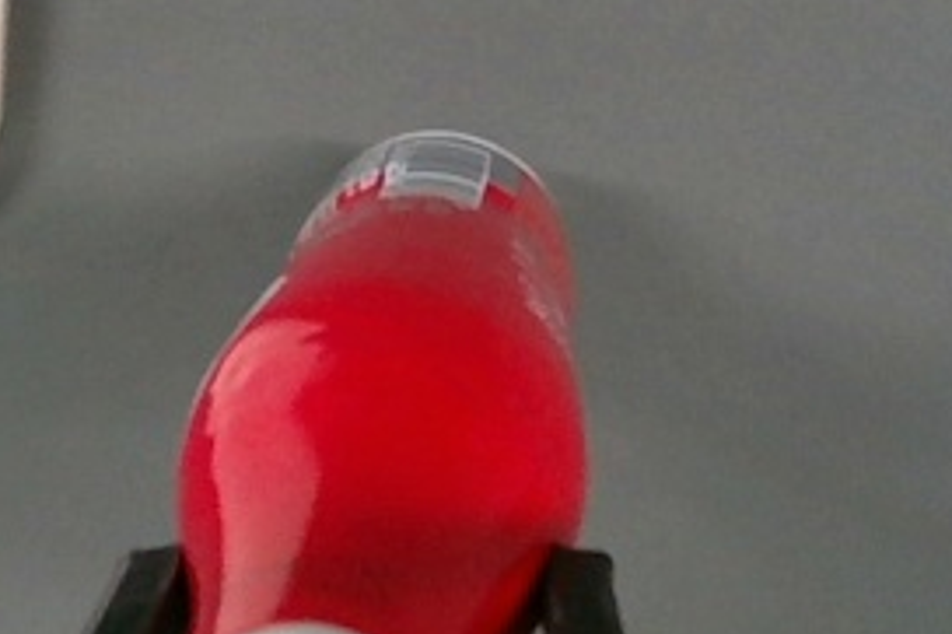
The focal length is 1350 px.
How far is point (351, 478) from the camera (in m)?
0.147
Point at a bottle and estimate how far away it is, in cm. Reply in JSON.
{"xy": [390, 439], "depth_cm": 15.3}
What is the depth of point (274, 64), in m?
0.323
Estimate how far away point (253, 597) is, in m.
0.131
